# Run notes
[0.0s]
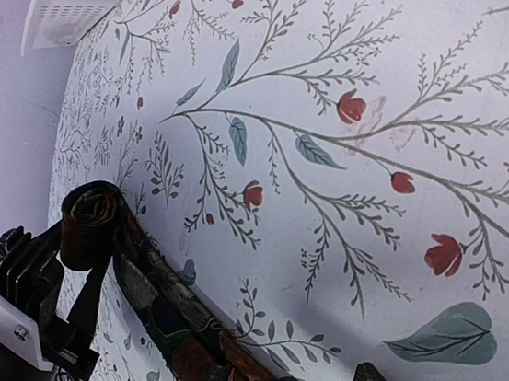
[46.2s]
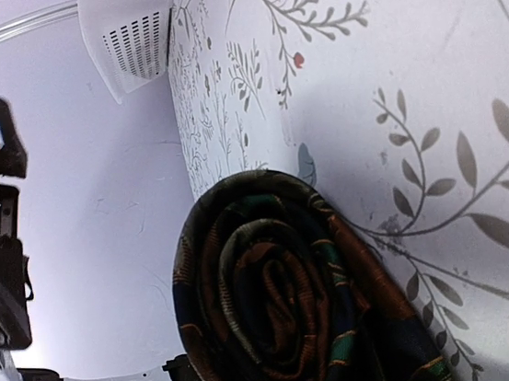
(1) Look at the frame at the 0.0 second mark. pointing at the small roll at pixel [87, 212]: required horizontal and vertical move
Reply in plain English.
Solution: Adjust 14.3 centimeters left and 0.7 centimeters up.
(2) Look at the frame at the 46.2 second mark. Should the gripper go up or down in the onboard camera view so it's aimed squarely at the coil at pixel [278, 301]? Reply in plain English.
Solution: Nudge it up.
